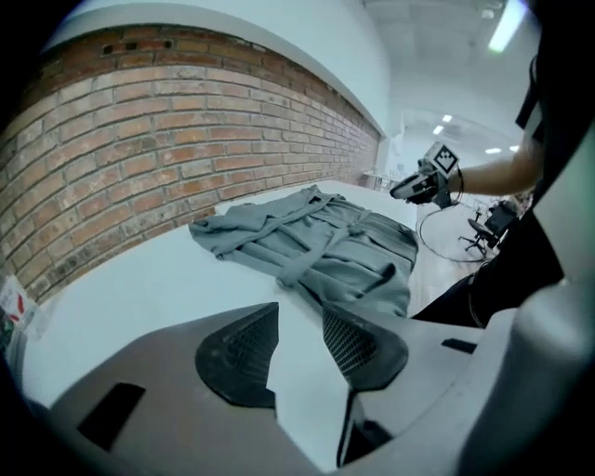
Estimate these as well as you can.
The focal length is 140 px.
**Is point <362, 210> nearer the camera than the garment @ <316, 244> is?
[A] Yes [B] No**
B

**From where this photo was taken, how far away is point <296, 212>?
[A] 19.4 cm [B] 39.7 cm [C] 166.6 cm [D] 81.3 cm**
B

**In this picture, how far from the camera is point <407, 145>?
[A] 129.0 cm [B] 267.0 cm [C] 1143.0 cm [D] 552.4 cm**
B

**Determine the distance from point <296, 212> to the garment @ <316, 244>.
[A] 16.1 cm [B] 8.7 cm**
A

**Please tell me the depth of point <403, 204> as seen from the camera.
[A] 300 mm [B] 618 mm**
B

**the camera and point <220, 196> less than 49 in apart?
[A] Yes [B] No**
A

